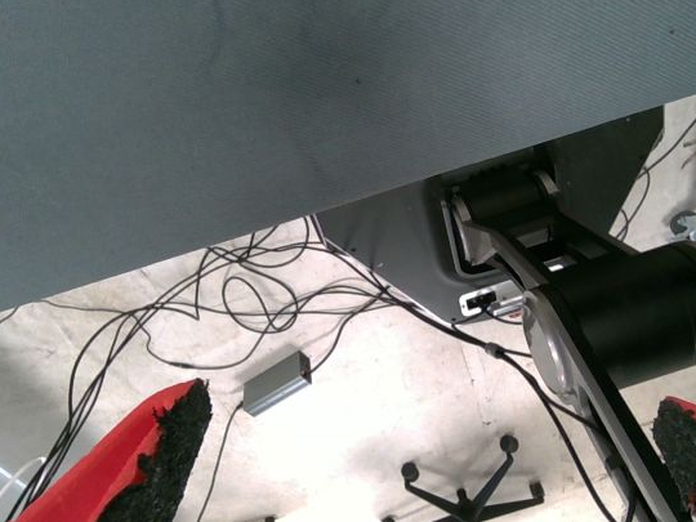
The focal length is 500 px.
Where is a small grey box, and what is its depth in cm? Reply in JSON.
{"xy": [285, 378], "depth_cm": 141.5}
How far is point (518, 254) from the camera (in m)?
0.649
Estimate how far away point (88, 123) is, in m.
0.154
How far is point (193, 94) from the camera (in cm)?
15.4
